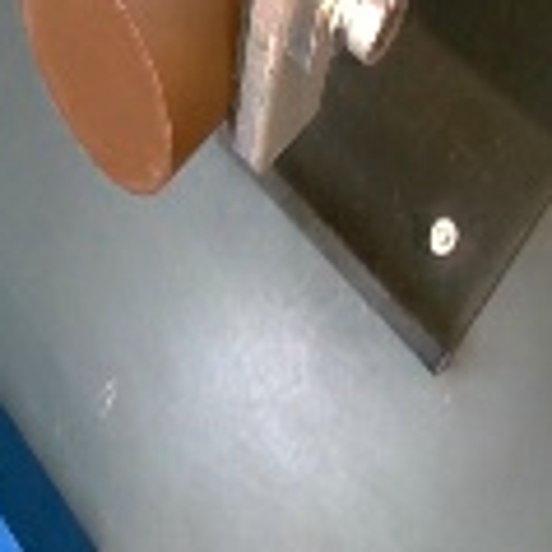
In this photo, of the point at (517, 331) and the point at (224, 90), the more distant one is the point at (517, 331).
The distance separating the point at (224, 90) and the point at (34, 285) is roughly 0.24 meters.
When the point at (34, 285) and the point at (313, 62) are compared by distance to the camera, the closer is the point at (313, 62).
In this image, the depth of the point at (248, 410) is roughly 0.32 meters.
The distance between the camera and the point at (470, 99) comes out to 0.30 meters.
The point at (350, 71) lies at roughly 0.31 meters from the camera.
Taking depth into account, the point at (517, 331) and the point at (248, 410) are 0.11 meters apart.
